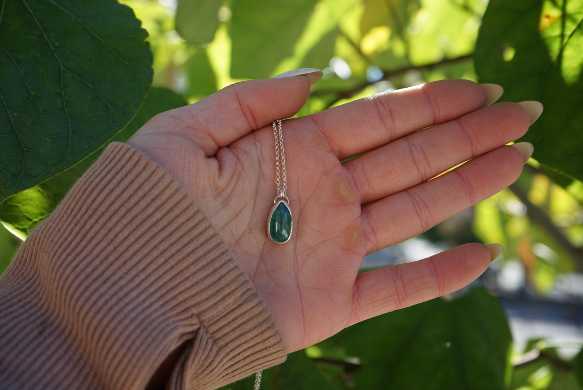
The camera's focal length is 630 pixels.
Is the green gemstone located at (280, 223) small enough across to fit a 2 cm opening?
Answer:
Yes.
I'd like the distance from the camera to the green gemstone located at (280, 223). Give it in cm. No need to be exact. Just the number.
Answer:
25
